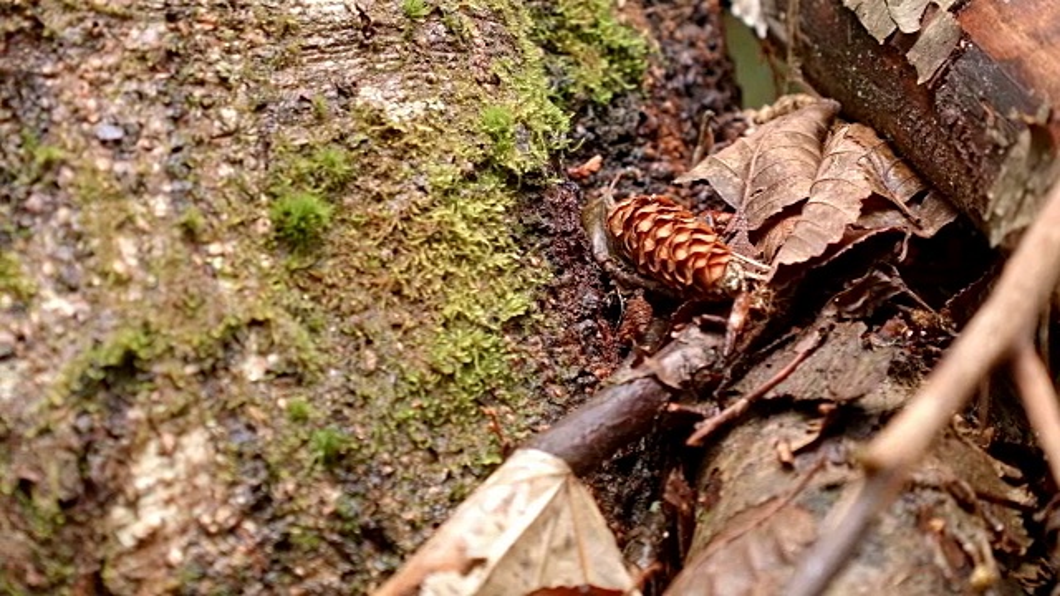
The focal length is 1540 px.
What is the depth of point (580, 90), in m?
0.32
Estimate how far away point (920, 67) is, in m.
0.28
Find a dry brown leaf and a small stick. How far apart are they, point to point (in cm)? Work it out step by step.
Dry brown leaf: pixel (769, 164), depth ≈ 30.0 cm
Small stick: pixel (757, 393), depth ≈ 25.7 cm
Difference across the image ≈ 4.3 cm
Depth difference = 30.0 − 25.7 = 4.3 cm
Total distance = √(difference across the image² + depth difference²) = √(4.3² + 4.3²) = 6.1 cm
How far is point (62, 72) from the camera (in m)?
0.25
